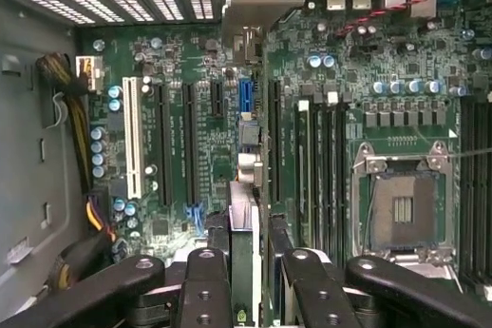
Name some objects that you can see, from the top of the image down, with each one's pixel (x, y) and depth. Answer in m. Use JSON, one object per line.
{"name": "black cable bundle", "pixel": [54, 67], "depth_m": 0.204}
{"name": "black plastic part", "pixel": [274, 86], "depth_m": 0.265}
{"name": "black plastic part", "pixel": [217, 90], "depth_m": 0.264}
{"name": "black plastic part", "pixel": [189, 98], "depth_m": 0.267}
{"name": "black plastic part", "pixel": [326, 173], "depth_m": 0.275}
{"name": "black plastic part", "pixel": [163, 174], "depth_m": 0.273}
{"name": "black plastic part", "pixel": [338, 250], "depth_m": 0.279}

